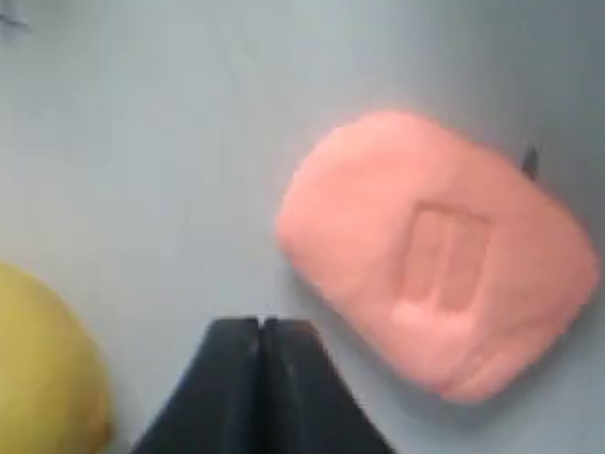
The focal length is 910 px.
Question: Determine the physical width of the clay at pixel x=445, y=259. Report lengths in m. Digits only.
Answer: 0.056

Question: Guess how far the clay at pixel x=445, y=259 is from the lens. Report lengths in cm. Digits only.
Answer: 16.4

